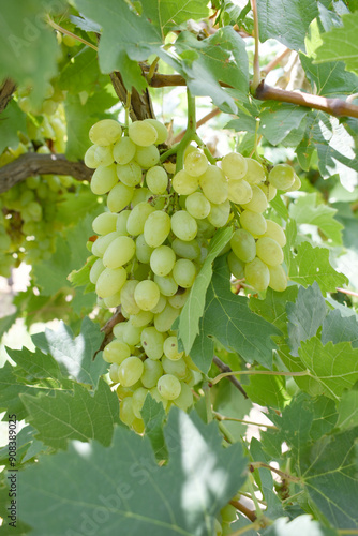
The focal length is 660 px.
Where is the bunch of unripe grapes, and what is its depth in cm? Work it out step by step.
Pixel: (168, 250)
Edges: (138, 430), (188, 147)
Size in the image = √((188 - 138)² + (430 - 147)²) = 287 px
True size ≈ 23.2 cm
Depth = focal length · true size / size in the image = 660 · 23.2 / 287 = 53.4 cm
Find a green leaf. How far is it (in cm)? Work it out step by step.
Pixel: (200, 292)
Edges: (184, 351), (224, 228)
Size in the image = √((224 - 184)² + (351 - 228)²) = 129 px
True size ≈ 9.4 cm
Depth = focal length · true size / size in the image = 660 · 9.4 / 129 = 48.1 cm
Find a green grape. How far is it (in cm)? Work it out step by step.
Pixel: (214, 184)
Edges: (209, 166), (219, 204)
Size in the image = √((219 - 209)² + (204 - 166)²) = 39 px
True size ≈ 3.0 cm
Depth = focal length · true size / size in the image = 660 · 3.0 / 39 = 50.8 cm
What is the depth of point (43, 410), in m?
0.479
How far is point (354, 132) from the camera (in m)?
0.578
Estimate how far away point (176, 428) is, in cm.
41.9
